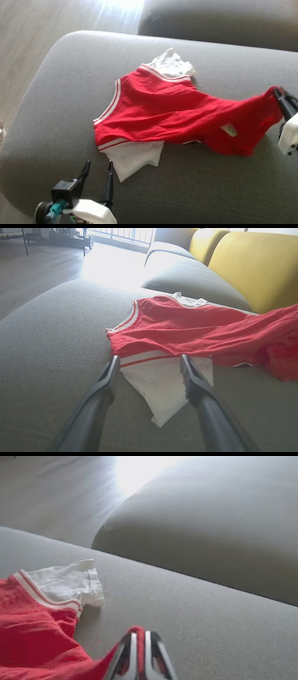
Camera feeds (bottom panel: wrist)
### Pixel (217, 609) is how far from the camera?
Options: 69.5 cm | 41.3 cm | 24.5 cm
41.3 cm

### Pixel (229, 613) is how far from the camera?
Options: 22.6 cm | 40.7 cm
40.7 cm

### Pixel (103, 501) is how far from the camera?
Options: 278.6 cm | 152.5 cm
152.5 cm

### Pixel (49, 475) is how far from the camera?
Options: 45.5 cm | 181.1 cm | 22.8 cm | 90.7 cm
181.1 cm

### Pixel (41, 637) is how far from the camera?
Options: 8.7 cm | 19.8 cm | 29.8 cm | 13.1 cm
29.8 cm

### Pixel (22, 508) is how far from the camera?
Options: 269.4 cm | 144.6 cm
144.6 cm

